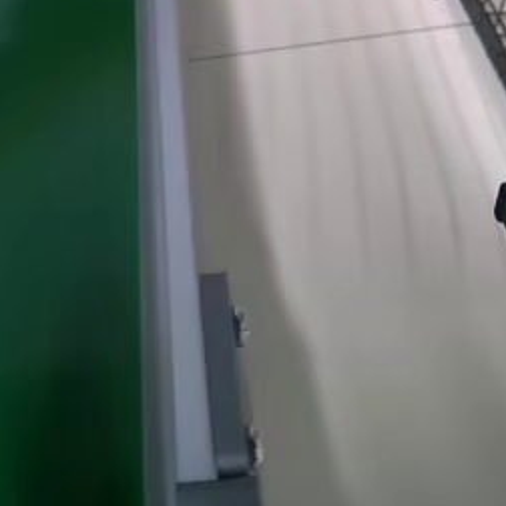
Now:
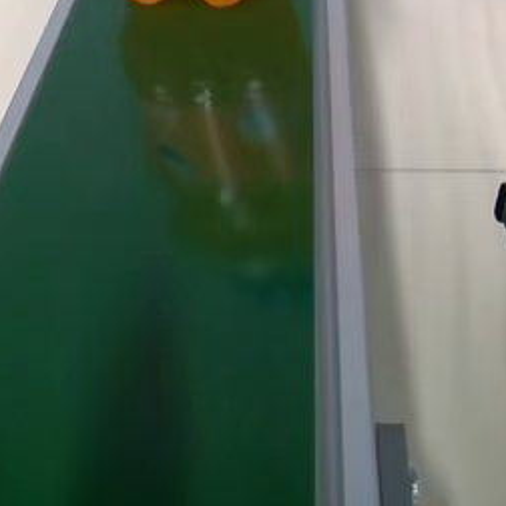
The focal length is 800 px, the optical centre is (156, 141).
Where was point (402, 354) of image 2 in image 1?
[259, 223]
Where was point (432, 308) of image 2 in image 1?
[285, 176]
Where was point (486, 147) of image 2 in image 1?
[330, 19]
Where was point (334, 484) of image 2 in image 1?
[159, 335]
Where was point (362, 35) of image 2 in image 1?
out of view
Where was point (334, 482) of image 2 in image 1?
[159, 334]
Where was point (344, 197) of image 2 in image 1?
[165, 72]
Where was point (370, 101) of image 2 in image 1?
out of view
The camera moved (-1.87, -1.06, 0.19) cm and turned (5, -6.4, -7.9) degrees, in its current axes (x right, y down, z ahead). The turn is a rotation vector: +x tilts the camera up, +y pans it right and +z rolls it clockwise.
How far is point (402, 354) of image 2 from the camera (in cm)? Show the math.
Match in image 1: (259, 223)
Lens distortion: small
Without the rotation = (259, 223) rotated by (-5, 6.4, 7.9) degrees = (336, 317)
Parallax in x = 336 - 402 = -66 px
Pixels from centre = 336 - 156 = 180 px
Depth = (focal length · move right - pixels from centre · move ahead) / parallax = (800 · (-1.87) - 180 · 0.19) / (-66) = (-1496 - 34.2) / (-66) = -1530.2 / (-66) = 23.2 cm
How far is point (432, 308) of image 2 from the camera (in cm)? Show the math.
Match in image 1: (285, 176)
Lens distortion: small
Without the rotation = (285, 176) rotated by (-5, 6.4, 7.9) degrees = (369, 272)
Parallax in x = 369 - 432 = -63 px
Pixels from centre = 369 - 156 = 213 px
Depth = (focal length · move right - pixels from centre · move ahead) / parallax = (800 · (-1.87) - 213 · 0.19) / (-63) = (-1496 - 40.47) / (-63) = -1536.47 / (-63) = 24.4 cm
